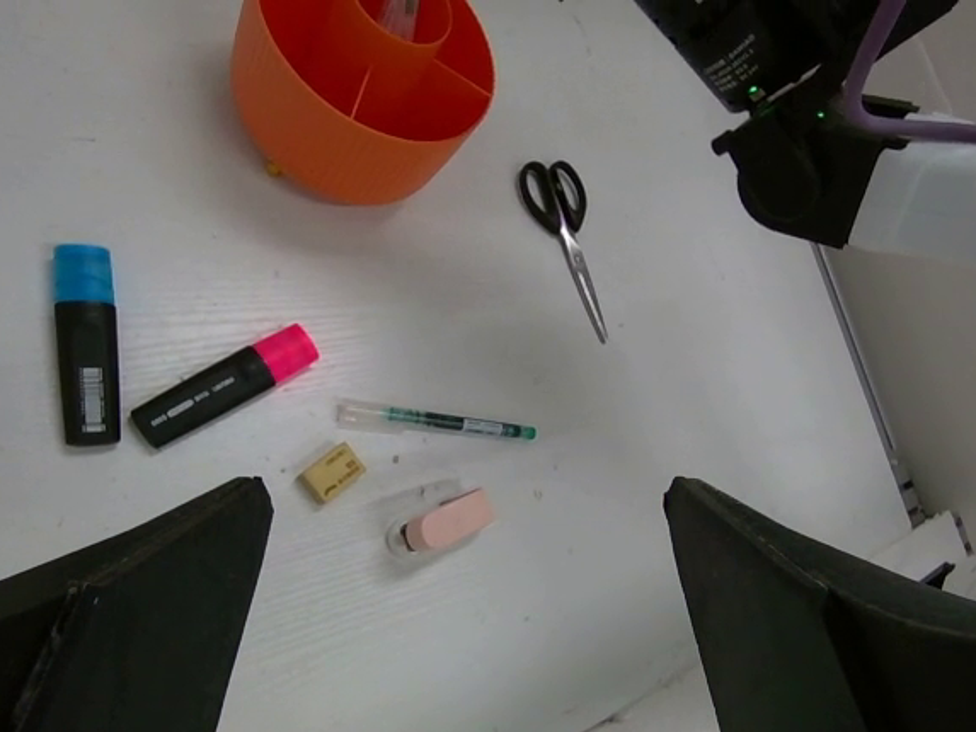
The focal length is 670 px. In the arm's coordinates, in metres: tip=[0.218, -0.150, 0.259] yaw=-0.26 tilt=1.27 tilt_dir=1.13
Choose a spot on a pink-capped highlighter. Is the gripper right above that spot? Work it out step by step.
Pink-capped highlighter: pixel (259, 366)
Where the gripper would land: (245, 582)
Gap right in the picture ≈ -0.009 m (as if seen from straight overhead; perspective puts the point's pixel right of the landing spot)
Gap up in the picture ≈ 0.116 m
Picture right, in the arm's axes = (cos(yaw), sin(yaw)) = (cos(-0.26), sin(-0.26)) = (0.966, -0.257)
Picture up, in the arm's axes = (-sin(yaw), cos(yaw)) = (0.257, 0.966)
Move = gap right × picture right + gap up × picture up = -0.009 × (0.966, -0.257) + 0.116 × (0.257, 0.966) = (0.021, 0.114) m
Goal = tip + move = (0.218, -0.150) + (0.021, 0.114) = (0.239, -0.036) m
Distance to move = √(0.021² + 0.114²) = 0.116 m
Lined up (within 0.02 m)? 0.116 ≥ 0.02, so no
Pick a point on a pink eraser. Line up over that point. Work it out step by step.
Pink eraser: pixel (467, 514)
Where the gripper would land: (245, 582)
Gap right in the picture ≈ 0.116 m
Gap up in the picture ≈ 0.042 m
Picture right, in the arm's axes = (cos(yaw), sin(yaw)) = (cos(-0.26), sin(-0.26)) = (0.966, -0.257)
Picture up, in the arm's axes = (-sin(yaw), cos(yaw)) = (0.257, 0.966)
Move = gap right × picture right + gap up × picture up = 0.116 × (0.966, -0.257) + 0.042 × (0.257, 0.966) = (0.123, 0.011) m
Goal = tip + move = (0.218, -0.150) + (0.123, 0.011) = (0.341, -0.139) m
Distance to move = √(0.123² + 0.011²) = 0.123 m
Already lined up (within 0.02 m)? 0.123 ≥ 0.02, so no
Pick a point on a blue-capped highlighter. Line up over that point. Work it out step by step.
Blue-capped highlighter: pixel (86, 315)
Where the gripper would land: (245, 582)
Gap right in the picture ≈ -0.096 m
Gap up in the picture ≈ 0.124 m
Picture right, in the arm's axes = (cos(yaw), sin(yaw)) = (cos(-0.26), sin(-0.26)) = (0.966, -0.257)
Picture up, in the arm's axes = (-sin(yaw), cos(yaw)) = (0.257, 0.966)
Move = gap right × picture right + gap up × picture up = -0.096 × (0.966, -0.257) + 0.124 × (0.257, 0.966) = (-0.061, 0.144) m
Goal = tip + move = (0.218, -0.150) + (-0.061, 0.144) = (0.157, -0.006) m
Distance to move = √((-0.061)² + 0.144²) = 0.156 m
Already lined up (within 0.02 m)? 0.156 ≥ 0.02, so no
